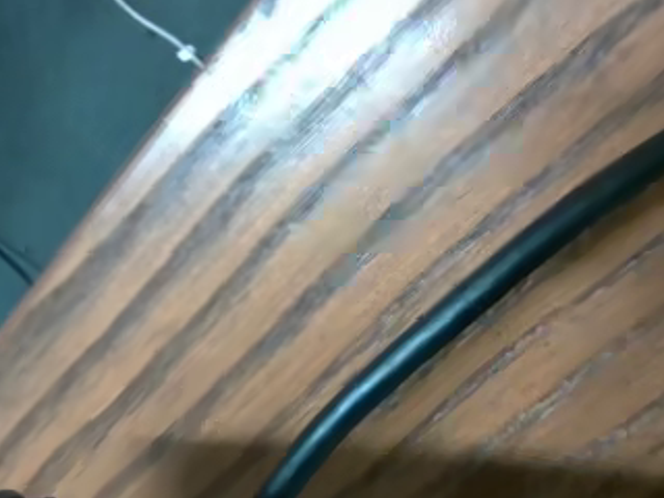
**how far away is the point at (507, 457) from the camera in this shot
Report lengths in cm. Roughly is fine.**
Estimated at 10 centimeters.

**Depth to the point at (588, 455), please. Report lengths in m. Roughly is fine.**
Roughly 0.09 meters from the viewpoint.

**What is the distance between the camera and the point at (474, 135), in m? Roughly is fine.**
Its depth is about 0.09 meters.

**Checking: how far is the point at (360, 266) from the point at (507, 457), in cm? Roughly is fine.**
About 4 centimeters apart.

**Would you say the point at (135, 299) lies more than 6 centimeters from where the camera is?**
yes

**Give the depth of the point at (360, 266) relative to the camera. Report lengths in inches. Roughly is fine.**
It's roughly 4 inches from the lens.

